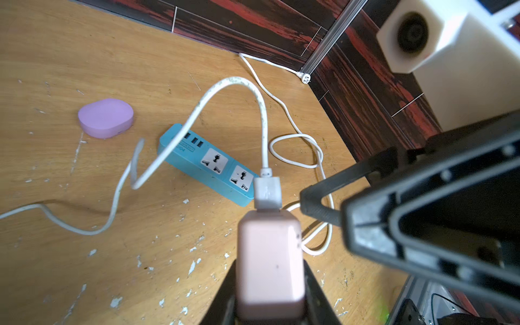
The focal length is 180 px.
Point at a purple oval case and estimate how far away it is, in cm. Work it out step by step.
Pixel: (105, 116)
Edges: (101, 100), (112, 136)
Apparent span = sqrt((112 - 101)**2 + (136 - 100)**2) = 38 px
Real span ~ 4.7 cm
Depth = focal length * real span / apparent span = 180 * 4.7 / 38 = 22.3 cm
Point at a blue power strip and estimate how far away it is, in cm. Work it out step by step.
Pixel: (195, 157)
Edges: (205, 184), (225, 153)
Apparent span = sqrt((225 - 205)**2 + (184 - 153)**2) = 37 px
Real span ~ 5.5 cm
Depth = focal length * real span / apparent span = 180 * 5.5 / 37 = 26.8 cm
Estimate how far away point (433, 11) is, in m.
0.09
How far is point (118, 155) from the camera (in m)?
0.24
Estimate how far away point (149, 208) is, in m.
0.23
